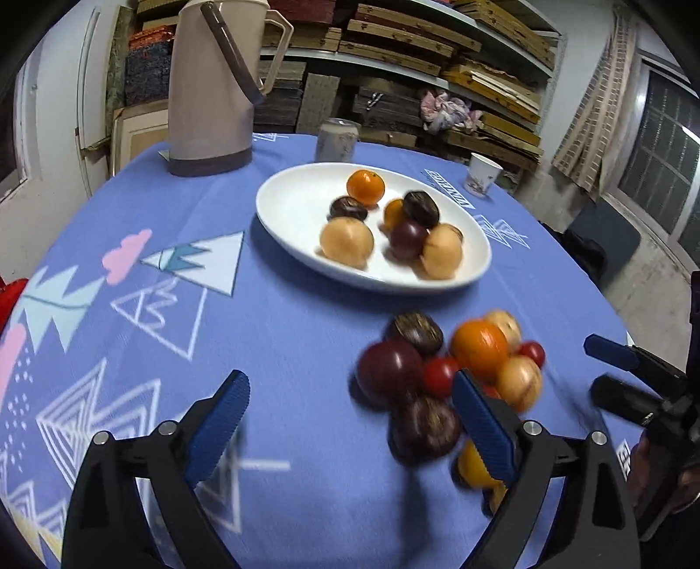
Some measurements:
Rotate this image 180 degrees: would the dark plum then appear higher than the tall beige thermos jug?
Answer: Yes.
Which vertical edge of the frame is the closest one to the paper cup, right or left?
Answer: Right.
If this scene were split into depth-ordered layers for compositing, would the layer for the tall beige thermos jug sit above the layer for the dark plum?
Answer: No.
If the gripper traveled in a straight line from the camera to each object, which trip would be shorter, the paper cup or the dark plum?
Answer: The dark plum.
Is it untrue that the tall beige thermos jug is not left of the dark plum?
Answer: Yes.
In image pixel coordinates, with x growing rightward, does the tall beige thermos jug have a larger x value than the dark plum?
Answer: No.
